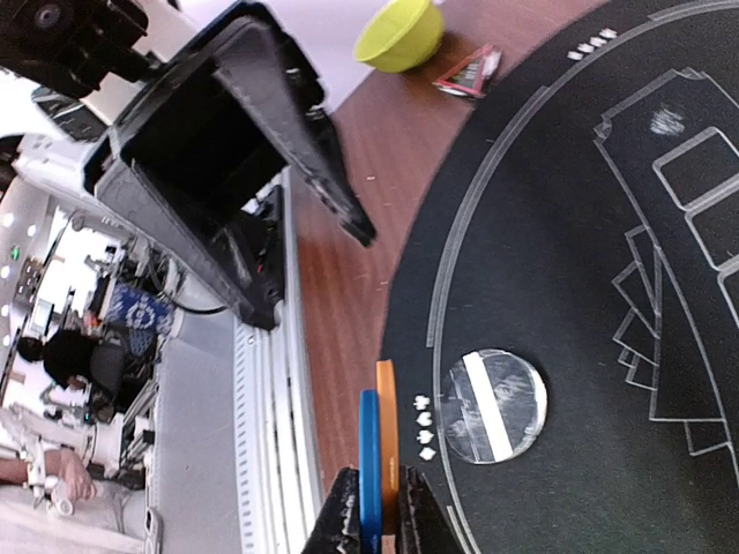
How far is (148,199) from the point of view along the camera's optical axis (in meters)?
0.118

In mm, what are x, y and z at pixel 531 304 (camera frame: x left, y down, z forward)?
(-86, 17, 202)

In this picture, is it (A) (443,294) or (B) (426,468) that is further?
(A) (443,294)

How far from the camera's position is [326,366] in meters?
0.321

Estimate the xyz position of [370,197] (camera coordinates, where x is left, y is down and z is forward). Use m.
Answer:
(0.004, -0.070, 0.361)

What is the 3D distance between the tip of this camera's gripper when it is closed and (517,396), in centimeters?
11.7

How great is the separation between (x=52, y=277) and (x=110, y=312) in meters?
3.350

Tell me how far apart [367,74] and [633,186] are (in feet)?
1.399

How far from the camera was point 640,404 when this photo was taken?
0.140 m

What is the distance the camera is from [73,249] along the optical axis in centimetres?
305.9

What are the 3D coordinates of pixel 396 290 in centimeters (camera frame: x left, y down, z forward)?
(-1.6, 1.2, 28.6)

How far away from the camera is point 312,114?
14.2 centimetres

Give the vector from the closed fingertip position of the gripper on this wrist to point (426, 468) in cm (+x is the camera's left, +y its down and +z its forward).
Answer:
(-2.9, 6.0, 11.9)

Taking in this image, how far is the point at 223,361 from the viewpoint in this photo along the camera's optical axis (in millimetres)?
482

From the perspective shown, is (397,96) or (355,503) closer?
(355,503)

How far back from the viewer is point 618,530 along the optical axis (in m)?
0.123

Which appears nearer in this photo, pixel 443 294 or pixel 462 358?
pixel 462 358

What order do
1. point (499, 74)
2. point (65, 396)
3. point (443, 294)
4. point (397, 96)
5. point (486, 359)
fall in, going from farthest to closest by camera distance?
point (65, 396)
point (397, 96)
point (499, 74)
point (443, 294)
point (486, 359)

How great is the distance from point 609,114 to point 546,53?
3.61 inches

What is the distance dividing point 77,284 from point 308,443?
12.153ft

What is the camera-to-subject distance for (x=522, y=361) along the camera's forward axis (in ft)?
0.625

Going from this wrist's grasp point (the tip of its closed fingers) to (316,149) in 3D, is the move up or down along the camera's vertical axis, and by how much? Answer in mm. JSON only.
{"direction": "up", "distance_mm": 89}

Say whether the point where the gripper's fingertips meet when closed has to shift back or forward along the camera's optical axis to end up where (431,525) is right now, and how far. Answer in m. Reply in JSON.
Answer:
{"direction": "back", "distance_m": 0.028}

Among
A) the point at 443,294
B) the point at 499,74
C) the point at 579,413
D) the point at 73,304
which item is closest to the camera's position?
the point at 579,413

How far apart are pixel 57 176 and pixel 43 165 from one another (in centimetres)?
2.2

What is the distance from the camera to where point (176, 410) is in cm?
57.7

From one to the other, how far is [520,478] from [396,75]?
41.8 cm
